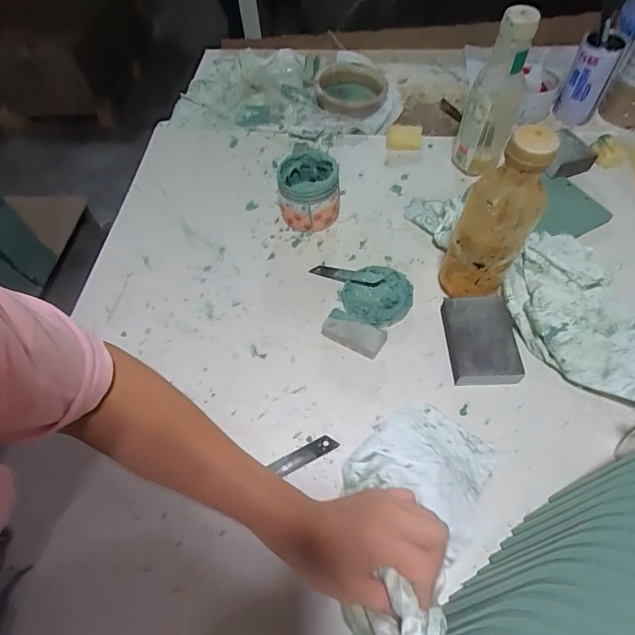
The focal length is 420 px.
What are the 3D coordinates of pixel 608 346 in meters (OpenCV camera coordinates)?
(0.304, 0.031, 0.442)

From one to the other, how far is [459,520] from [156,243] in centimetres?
49.6

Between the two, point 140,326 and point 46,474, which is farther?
point 140,326

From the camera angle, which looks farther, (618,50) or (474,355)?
(618,50)

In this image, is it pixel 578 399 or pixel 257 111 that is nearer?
pixel 578 399

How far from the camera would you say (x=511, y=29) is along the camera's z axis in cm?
47.9

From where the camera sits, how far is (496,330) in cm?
46.7

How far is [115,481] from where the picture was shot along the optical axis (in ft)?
1.37

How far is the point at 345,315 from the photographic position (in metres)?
0.49

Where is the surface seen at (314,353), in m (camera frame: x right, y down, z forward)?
(-0.004, 0.042, 0.493)

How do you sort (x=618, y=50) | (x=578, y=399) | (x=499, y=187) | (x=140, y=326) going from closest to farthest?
(x=499, y=187) < (x=578, y=399) < (x=140, y=326) < (x=618, y=50)

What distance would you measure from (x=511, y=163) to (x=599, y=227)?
0.953ft

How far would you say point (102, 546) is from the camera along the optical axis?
39.3 centimetres

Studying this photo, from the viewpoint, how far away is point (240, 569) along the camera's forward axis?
0.38 m

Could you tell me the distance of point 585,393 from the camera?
0.45 meters

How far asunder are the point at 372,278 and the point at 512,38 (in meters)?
0.32

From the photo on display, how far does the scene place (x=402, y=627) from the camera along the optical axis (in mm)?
290

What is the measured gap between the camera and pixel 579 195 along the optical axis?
581mm

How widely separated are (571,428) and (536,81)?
1.955 ft

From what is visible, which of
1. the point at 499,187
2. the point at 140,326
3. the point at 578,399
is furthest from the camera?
the point at 140,326

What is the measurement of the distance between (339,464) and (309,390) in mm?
86

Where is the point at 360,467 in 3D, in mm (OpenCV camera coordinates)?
(41, 142, 399)

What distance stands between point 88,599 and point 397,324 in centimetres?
40.1
